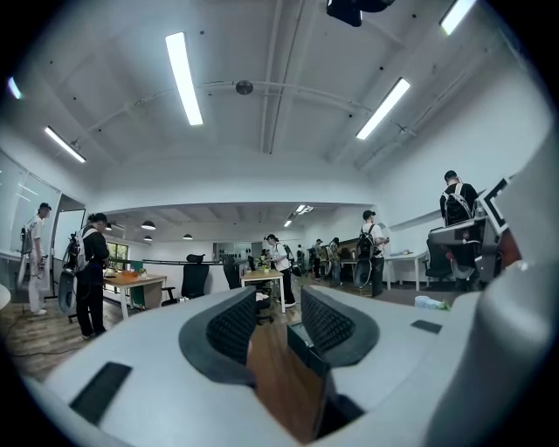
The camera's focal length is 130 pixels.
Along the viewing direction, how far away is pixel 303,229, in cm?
612.3
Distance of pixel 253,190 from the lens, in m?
2.554
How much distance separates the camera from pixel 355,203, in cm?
292.5
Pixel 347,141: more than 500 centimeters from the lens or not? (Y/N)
N
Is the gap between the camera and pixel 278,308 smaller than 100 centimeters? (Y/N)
N
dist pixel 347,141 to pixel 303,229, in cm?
426.1
